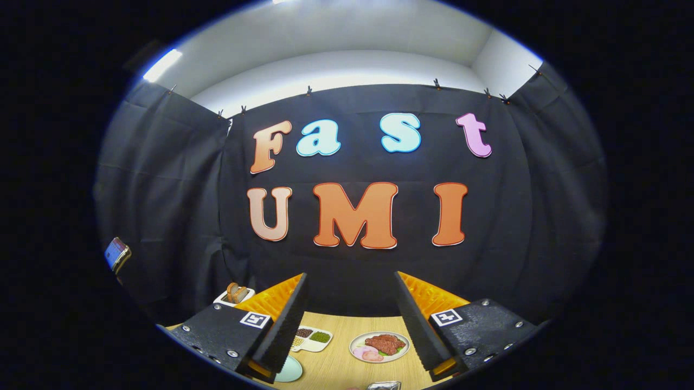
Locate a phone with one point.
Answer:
(117, 254)

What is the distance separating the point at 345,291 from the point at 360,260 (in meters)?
0.20

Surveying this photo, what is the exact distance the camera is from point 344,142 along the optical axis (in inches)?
30.76

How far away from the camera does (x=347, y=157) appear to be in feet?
2.54

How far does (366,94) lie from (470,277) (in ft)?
3.86

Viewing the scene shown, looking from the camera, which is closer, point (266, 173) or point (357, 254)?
point (357, 254)

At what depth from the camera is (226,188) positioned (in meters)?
0.90

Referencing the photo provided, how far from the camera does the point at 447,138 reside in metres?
0.69

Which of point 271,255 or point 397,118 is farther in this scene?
point 271,255

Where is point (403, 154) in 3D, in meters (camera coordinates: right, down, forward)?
(0.223, -0.237, 0.724)

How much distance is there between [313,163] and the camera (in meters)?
0.81

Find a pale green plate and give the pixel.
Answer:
(289,370)

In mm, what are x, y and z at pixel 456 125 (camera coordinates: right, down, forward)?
(511, -425, 678)

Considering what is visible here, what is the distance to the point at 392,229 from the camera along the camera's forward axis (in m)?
0.72

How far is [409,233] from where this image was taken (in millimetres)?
702

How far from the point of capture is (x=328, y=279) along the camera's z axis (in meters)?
0.76

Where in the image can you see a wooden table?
(336, 363)

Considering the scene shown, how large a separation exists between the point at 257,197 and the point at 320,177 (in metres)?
0.38

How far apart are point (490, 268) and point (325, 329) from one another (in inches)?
32.09
